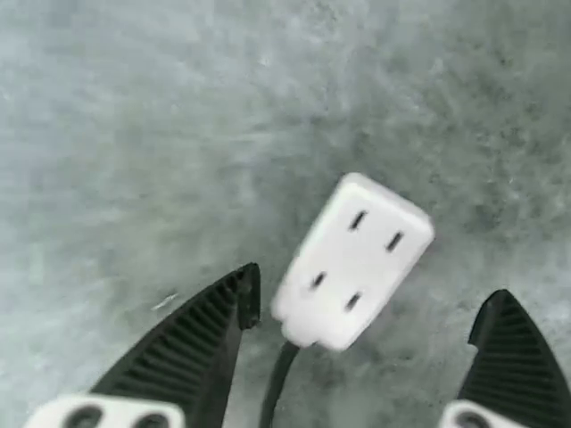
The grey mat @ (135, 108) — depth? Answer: 13.4cm
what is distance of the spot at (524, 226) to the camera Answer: 12.8cm
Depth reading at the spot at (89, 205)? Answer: 15.0cm
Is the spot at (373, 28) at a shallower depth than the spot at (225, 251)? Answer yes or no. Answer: Yes
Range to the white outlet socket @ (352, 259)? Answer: 12.1cm
